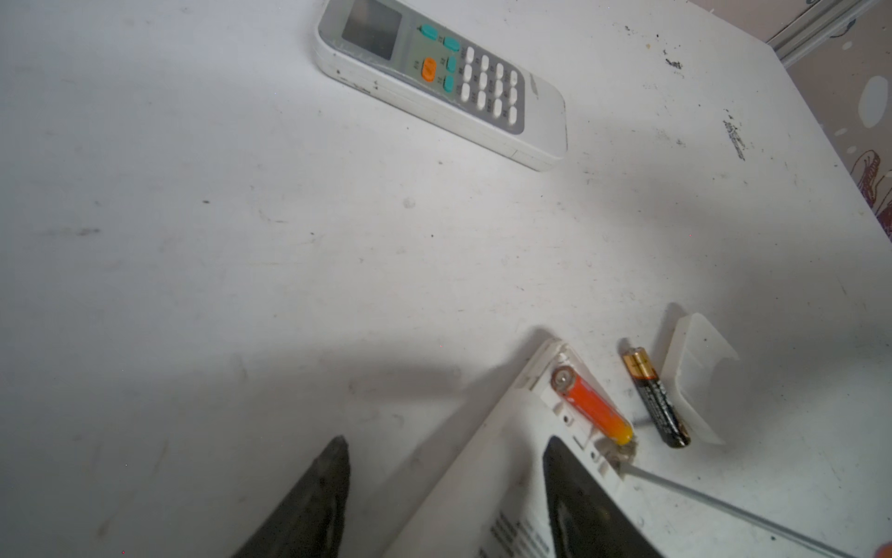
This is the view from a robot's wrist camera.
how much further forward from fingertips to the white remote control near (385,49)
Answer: Measured along the approach axis, the fingertips are short of the white remote control by 110 millimetres.
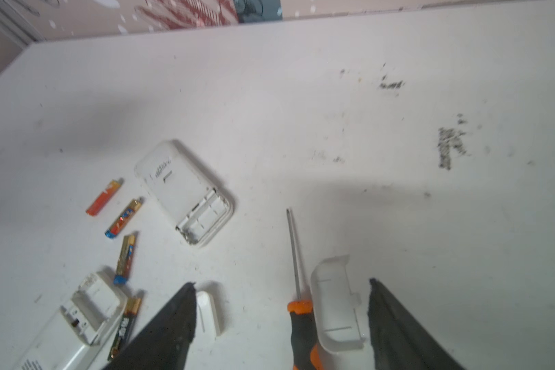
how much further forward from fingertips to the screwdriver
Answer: Measured along the approach axis, the fingertips are short of the screwdriver by 38 millimetres.
